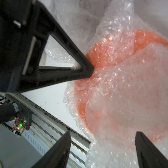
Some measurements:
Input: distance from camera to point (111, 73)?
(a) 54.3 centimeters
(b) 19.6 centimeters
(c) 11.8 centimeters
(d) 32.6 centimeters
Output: (c) 11.8 centimeters
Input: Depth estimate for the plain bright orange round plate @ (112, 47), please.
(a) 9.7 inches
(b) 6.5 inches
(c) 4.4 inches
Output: (c) 4.4 inches
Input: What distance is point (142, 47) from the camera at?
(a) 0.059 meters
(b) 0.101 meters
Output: (b) 0.101 meters
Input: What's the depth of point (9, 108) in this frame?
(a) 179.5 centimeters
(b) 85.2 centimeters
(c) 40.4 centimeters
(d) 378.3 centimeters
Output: (c) 40.4 centimeters
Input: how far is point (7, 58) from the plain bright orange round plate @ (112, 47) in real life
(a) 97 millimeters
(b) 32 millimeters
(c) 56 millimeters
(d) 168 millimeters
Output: (a) 97 millimeters
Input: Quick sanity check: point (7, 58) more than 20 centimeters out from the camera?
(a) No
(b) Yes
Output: (a) No
